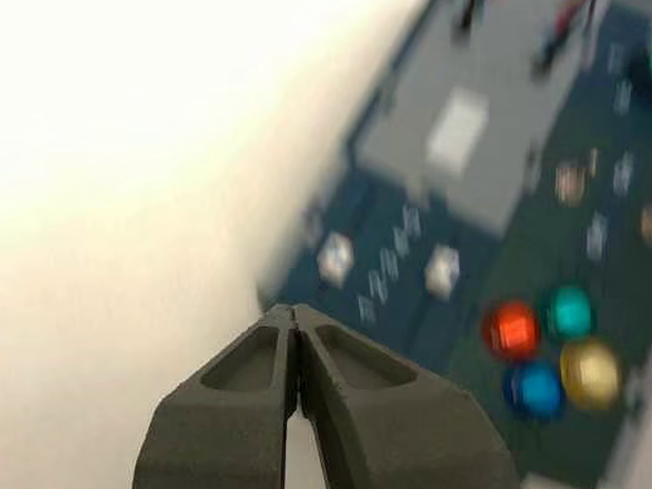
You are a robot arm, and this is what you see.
(1) Hey, how wide's the green button at (570, 304)? Tell me briefly.
Solution: It's about 0.9 inches across.
